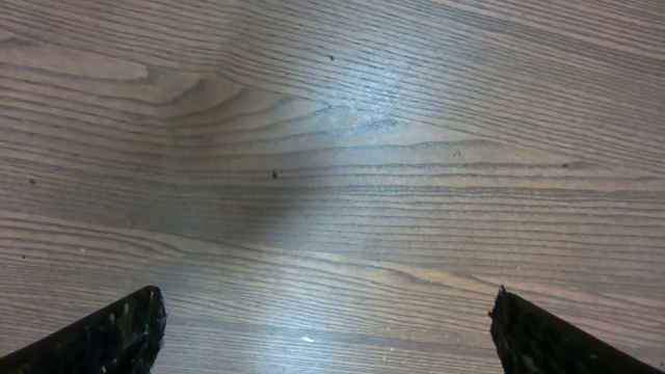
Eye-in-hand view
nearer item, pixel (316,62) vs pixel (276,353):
pixel (316,62)
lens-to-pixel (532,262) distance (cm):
31
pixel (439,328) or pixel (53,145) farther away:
pixel (439,328)
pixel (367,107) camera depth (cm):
26
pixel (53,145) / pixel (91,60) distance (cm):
7
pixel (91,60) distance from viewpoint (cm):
23
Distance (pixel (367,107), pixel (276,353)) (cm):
23
